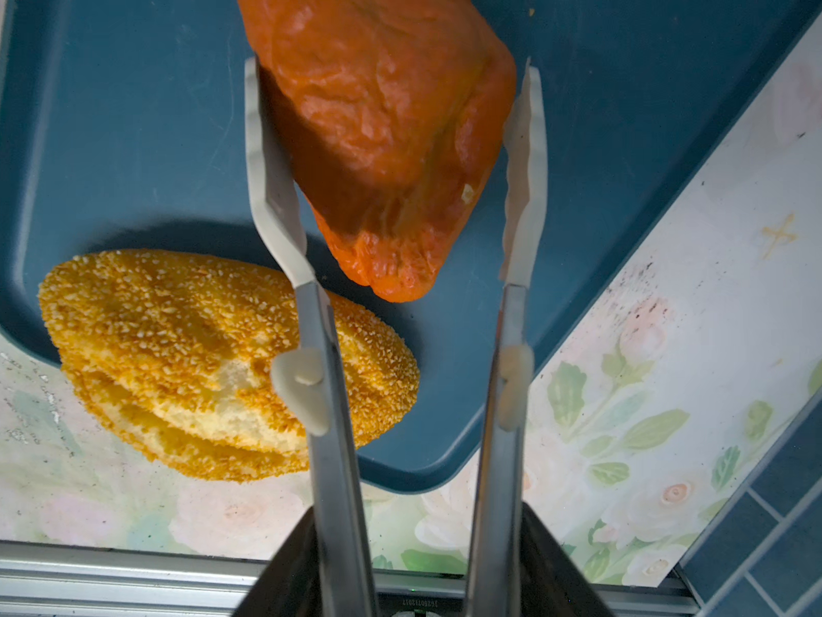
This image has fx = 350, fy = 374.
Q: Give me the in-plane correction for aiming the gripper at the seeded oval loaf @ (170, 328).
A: Left by 0.090 m; up by 0.027 m.
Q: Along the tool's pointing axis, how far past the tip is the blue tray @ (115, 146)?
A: 0.104 m.
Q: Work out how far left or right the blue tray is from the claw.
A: Left by 0.126 m.
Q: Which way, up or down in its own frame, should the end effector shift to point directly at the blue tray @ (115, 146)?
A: Up.
